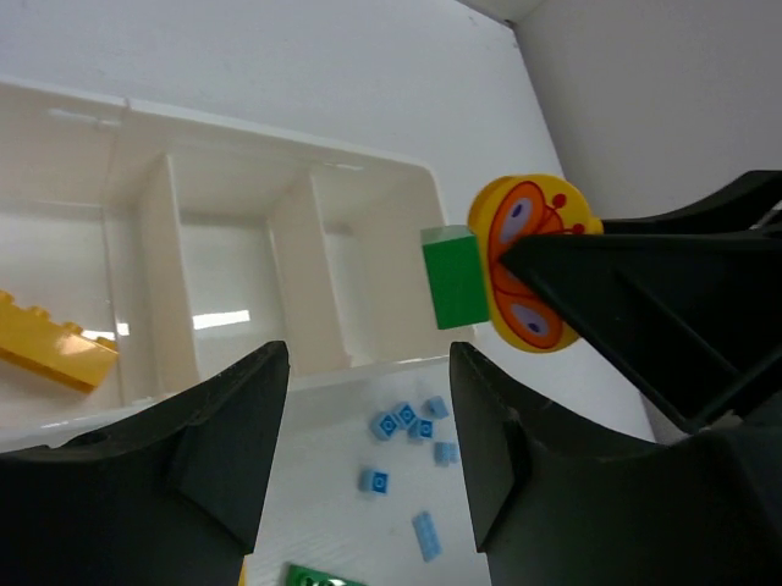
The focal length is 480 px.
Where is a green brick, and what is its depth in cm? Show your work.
Location: (452, 256)
Edges: (429, 280), (480, 270)
Size in pixels = √((480 − 429)² + (280 − 270)²) = 52 px
Real size ≈ 1.8 cm
Depth = focal length × real size ÷ size in pixels = 480 × 1.8 ÷ 52 = 16.6 cm
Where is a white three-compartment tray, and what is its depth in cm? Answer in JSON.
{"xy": [197, 237], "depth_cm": 31.1}
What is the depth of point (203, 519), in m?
0.08
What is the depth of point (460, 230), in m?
0.18
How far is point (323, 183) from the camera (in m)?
0.32
